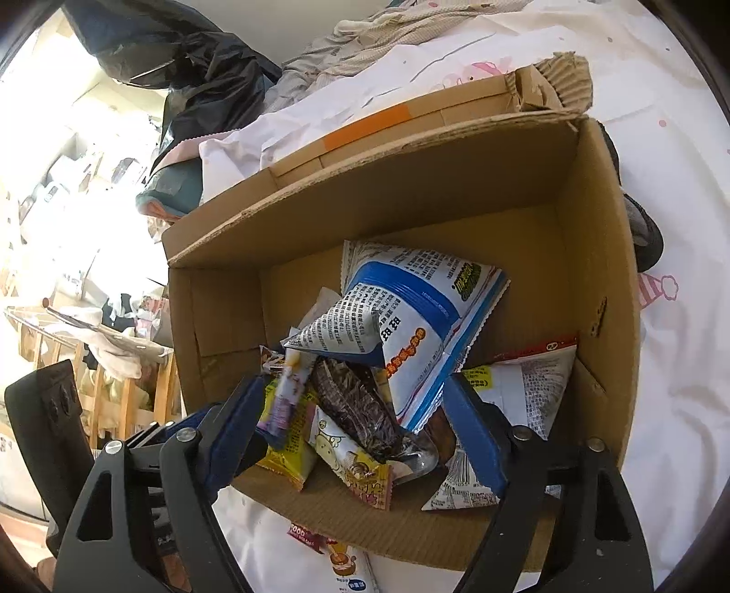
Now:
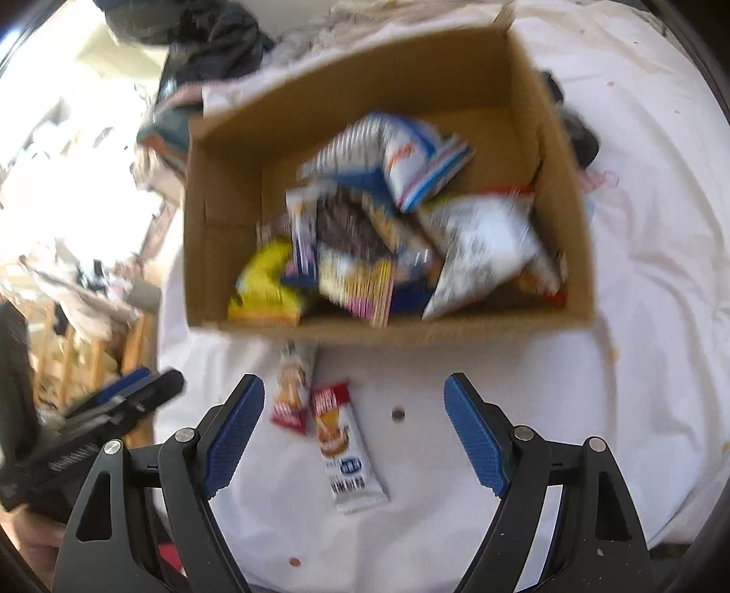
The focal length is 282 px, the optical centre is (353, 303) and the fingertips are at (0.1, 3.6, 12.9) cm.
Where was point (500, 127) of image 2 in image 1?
[546, 237]
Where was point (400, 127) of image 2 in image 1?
[405, 300]
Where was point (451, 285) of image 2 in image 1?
[450, 500]
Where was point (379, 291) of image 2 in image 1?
[378, 489]
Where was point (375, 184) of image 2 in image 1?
[376, 361]
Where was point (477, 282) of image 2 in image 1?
[477, 502]
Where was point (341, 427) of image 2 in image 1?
[349, 556]
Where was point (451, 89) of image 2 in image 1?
[483, 196]
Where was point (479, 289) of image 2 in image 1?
[479, 505]
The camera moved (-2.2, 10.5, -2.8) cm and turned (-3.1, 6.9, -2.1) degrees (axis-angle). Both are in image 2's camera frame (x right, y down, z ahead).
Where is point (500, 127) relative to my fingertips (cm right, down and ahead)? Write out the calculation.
Same point in image 1: (546, 237)
Lens distortion: too large to triangulate
Estimated depth ~ 18.0 cm
Right of the camera ~ 12.5 cm
Down from the camera ~ -14.9 cm
Offset = (right, down, depth) - fingertips = (12.5, -14.9, 18.0) - (0.1, 3.6, 12.9) = (12.4, -18.5, 5.1) cm
Between the fingers? no
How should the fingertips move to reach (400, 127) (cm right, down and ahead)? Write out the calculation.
Same point in image 1: (405, 300)
Lens distortion: too large to triangulate
Estimated depth ~ 15.0 cm
Right of the camera ~ 3.0 cm
Down from the camera ~ -11.1 cm
Offset = (right, down, depth) - fingertips = (3.0, -11.1, 15.0) - (0.1, 3.6, 12.9) = (2.9, -14.7, 2.1) cm
Between the fingers? no
